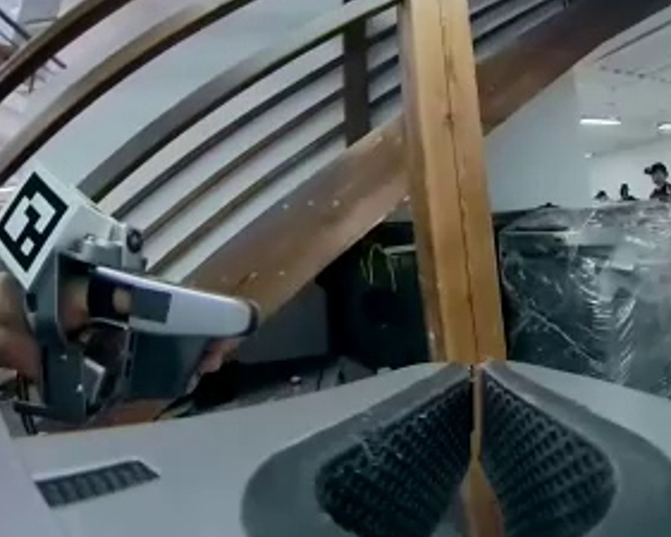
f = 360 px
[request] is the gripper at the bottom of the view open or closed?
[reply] almost closed
[request] Let me know the depth of the surface at 232,194. [m] Answer in a sentence.
[reply] The surface at 232,194 lies at roughly 2.169 m from the camera.
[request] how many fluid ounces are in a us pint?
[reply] there are 16 us fluid ounces in a us pint.
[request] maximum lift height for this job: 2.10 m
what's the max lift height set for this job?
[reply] the maximum lift height is 2.10 m.
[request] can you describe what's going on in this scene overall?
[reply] it's an indoor space with a staircase-like railing running diagonally across the view and an upright post in the middle. a hand on the left is holding a device with a square marker on it, and there's something wrapped in clear plastic on the right. a few people can be seen far off in the background.
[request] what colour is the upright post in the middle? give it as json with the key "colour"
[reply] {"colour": "brown"}
